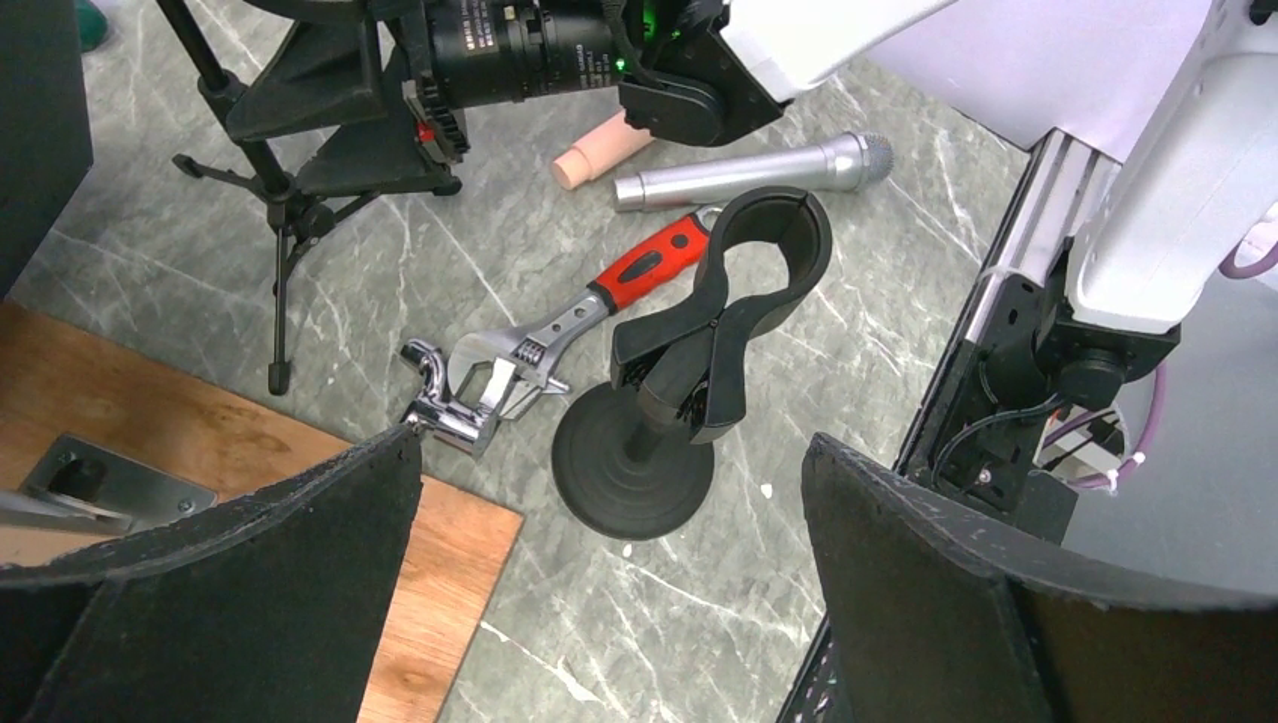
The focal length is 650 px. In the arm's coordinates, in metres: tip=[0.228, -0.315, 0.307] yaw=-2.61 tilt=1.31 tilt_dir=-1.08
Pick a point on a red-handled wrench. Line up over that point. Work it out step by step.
Red-handled wrench: pixel (565, 320)
Spot straight below the gripper: (554, 578)
Offset right in the picture ≈ -0.003 m
Offset up in the picture ≈ 0.175 m
Picture right, in the arm's axes = (cos(yaw), sin(yaw)) = (cos(-2.61), sin(-2.61)) = (-0.862, -0.507)
Picture up, in the arm's axes = (-sin(yaw), cos(yaw)) = (0.507, -0.862)
Move = offset right × picture right + offset up × picture up = -0.003 × (-0.862, -0.507) + 0.175 × (0.507, -0.862) = (0.091, -0.149) m
Target = tip + move = (0.228, -0.315) + (0.091, -0.149) = (0.319, -0.464) m
Distance to move = √(0.091² + (-0.149)²) = 0.175 m
Already lined up (within 0.02 m)? 0.175 ≥ 0.02, so no
